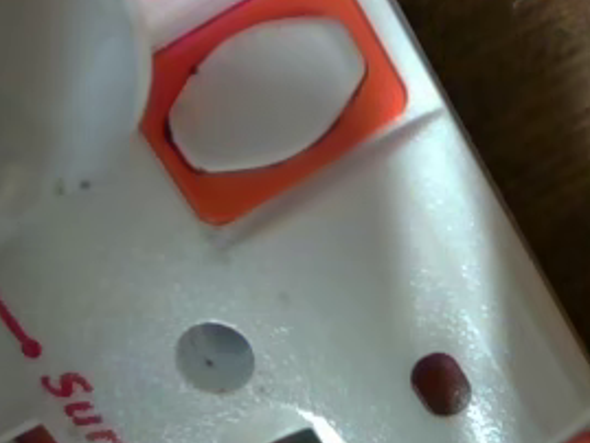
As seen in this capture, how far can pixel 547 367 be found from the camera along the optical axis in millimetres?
70

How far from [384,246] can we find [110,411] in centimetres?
3.1

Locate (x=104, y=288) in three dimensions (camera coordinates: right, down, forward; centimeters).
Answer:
(-1.7, 0.6, 6.7)

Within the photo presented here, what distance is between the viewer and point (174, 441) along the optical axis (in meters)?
0.072

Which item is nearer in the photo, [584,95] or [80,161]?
[80,161]

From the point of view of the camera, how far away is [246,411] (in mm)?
70

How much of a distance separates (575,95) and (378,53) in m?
0.031

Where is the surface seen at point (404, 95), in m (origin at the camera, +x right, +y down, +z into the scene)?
(0.010, -0.012, 0.064)

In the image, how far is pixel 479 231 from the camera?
0.216 feet

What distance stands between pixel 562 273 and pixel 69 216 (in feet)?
0.193

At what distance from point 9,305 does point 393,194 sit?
0.121 feet

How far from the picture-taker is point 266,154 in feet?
0.206

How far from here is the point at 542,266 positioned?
0.088m

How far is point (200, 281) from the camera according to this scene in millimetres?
66

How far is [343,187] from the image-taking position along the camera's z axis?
0.064m

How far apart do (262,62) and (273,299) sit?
0.021 m

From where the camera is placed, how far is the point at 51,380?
0.072 metres

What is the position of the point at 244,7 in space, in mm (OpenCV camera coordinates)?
(-4, -18, 61)

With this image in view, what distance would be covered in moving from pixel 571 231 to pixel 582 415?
2.4cm
